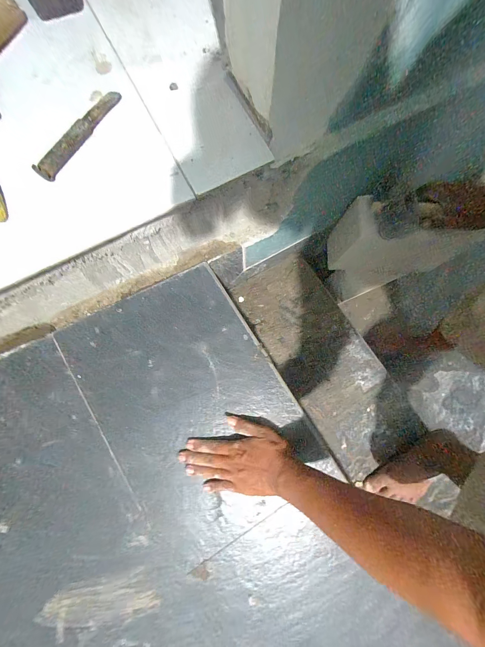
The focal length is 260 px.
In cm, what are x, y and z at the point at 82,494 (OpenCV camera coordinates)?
(-28.3, 30.1, 45.8)

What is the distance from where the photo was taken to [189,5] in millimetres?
374

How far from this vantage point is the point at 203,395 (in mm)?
486

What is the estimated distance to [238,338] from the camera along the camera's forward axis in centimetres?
50.4

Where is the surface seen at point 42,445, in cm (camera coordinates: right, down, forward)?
(-36.5, 22.2, 47.5)

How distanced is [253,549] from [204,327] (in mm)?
395

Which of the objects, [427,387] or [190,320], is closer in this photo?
[190,320]

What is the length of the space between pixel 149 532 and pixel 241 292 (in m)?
0.557

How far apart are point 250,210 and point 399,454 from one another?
2.246 feet

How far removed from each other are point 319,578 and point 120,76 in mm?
840

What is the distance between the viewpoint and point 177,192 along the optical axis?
0.333 meters

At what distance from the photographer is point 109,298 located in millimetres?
530

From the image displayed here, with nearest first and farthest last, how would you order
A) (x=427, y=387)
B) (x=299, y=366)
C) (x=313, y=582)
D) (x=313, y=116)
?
(x=313, y=116) → (x=313, y=582) → (x=299, y=366) → (x=427, y=387)

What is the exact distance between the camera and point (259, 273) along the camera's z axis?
0.742 m

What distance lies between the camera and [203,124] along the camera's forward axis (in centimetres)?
34.9

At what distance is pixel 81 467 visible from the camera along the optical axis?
46.8cm

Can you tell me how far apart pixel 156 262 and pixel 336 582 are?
64.8 cm

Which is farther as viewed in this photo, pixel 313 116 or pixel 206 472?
pixel 206 472

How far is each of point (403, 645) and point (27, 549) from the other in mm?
643

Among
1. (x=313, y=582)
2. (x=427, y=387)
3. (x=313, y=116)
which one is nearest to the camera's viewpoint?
(x=313, y=116)

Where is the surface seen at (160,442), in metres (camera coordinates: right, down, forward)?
(-0.150, 0.216, 0.472)

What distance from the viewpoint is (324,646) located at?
42.6 cm

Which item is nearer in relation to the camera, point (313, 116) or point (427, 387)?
point (313, 116)
